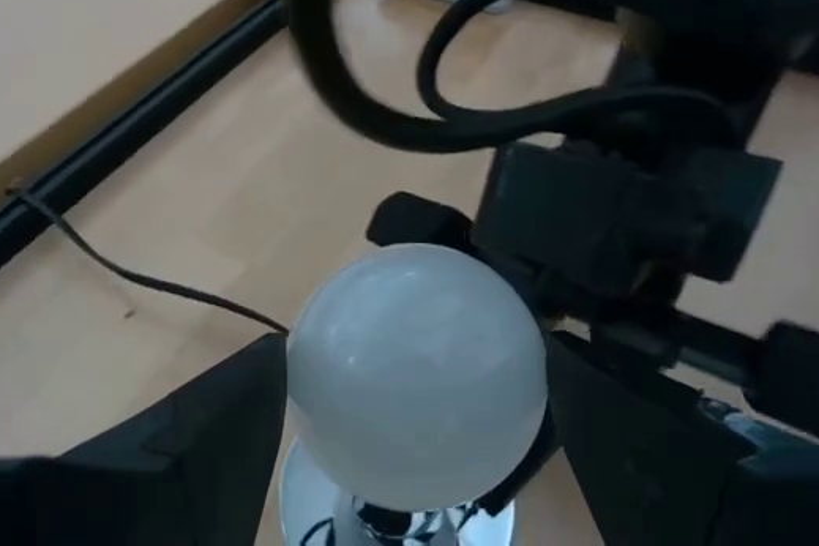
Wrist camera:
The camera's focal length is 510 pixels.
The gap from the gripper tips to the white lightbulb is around 0.8 cm.
